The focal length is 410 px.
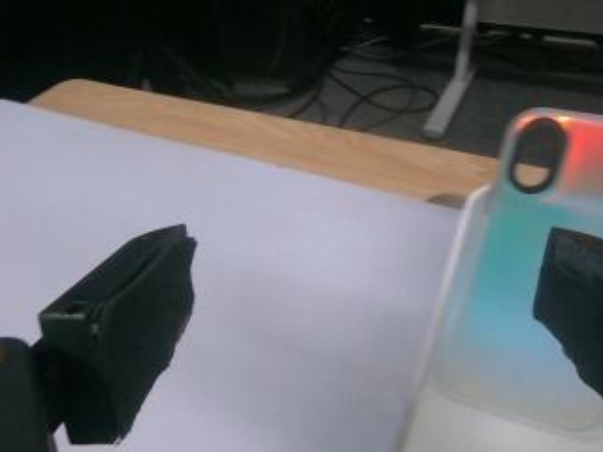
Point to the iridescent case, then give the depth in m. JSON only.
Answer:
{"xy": [573, 198], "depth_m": 0.170}

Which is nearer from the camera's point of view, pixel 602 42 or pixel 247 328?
pixel 247 328

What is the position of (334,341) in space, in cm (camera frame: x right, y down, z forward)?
(2.0, 7.0, 24.7)

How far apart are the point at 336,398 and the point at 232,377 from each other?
6.2cm

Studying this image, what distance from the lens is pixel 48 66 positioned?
1204mm

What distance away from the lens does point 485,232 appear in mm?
188

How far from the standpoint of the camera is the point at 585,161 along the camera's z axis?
0.163 metres

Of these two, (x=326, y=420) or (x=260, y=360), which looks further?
(x=260, y=360)

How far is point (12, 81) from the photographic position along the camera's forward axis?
1.124m

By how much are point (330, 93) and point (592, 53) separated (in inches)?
43.34

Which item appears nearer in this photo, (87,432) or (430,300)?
(87,432)

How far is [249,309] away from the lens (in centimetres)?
27.0

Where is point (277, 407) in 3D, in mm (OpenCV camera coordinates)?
(-13, 100, 225)

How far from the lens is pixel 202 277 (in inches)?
11.55

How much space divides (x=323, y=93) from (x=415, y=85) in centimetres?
37.2

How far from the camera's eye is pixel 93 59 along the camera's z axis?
4.356 feet

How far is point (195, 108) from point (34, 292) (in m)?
0.276

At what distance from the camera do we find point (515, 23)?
1.349 metres
